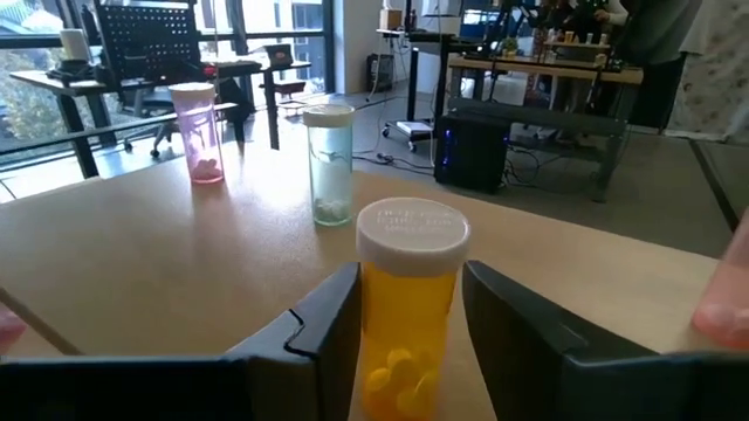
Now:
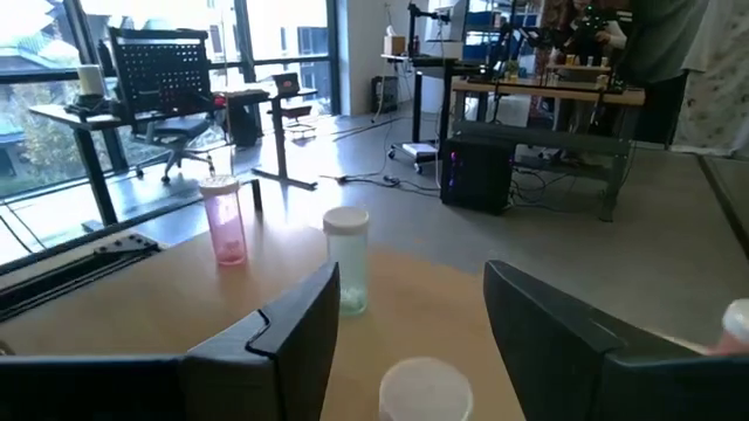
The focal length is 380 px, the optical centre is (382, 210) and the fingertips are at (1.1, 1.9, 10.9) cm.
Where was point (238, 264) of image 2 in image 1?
[213, 183]
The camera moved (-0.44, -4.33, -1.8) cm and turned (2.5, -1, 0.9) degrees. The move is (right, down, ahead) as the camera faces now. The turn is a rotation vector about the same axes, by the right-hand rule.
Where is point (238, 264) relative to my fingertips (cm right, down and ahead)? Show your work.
In image 1: (213, 183)
Lens distortion: small
Corrected for the turn = (213, 183) rotated by (-2.5, 1, -0.9) degrees = (221, 202)
Shift in y = 202 − 264 = -62 px
Pixels from centre = 202 − 210 = -8 px
Depth = (focal length × move down − pixels from centre × move ahead) / shift = (380 × (-4.33) − (-8) × (-1.8)) / (-62) = (-1645.4 − 14.4) / (-62) = -1659.8 / (-62) = 26.8 cm
Right of the camera = (x − centre x) × depth / focal length = (238 − 382) × 26.8 / 380 = -10.2 cm
Down from the camera = (y − centre y) × depth / focal length = (264 − 210) × 26.8 / 380 = 3.8 cm
Offset = (right, down, depth) − fingertips = (-10.2, 3.8, 26.8) − (1.1, 1.9, 10.9) = (-11.3, 1.9, 15.9) cm
Between the fingers? no
